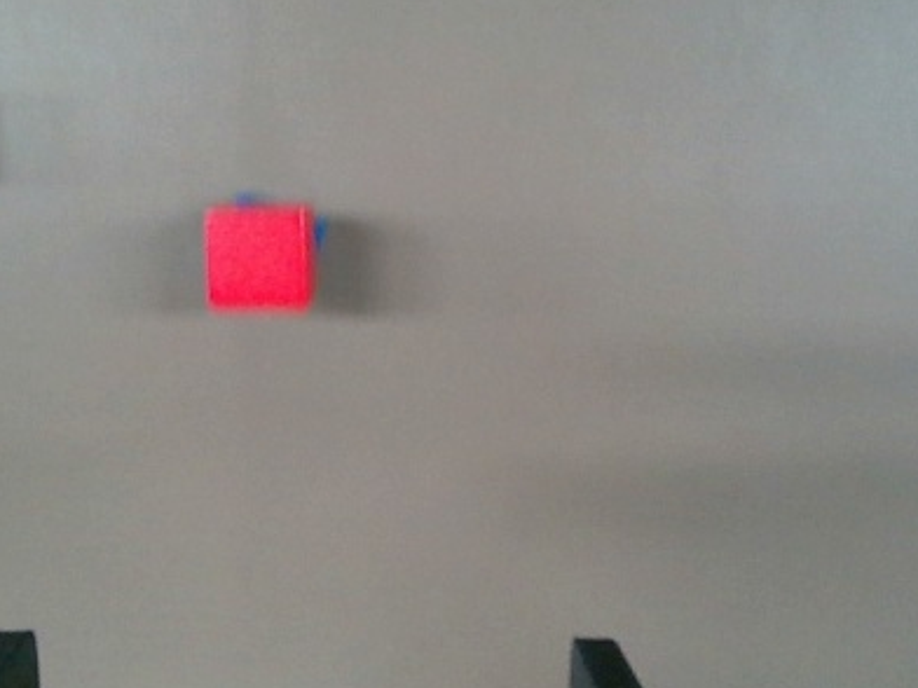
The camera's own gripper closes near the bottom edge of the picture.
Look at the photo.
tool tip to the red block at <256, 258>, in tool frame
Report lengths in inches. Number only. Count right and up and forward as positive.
[-1.8, 2.4, 12.0]
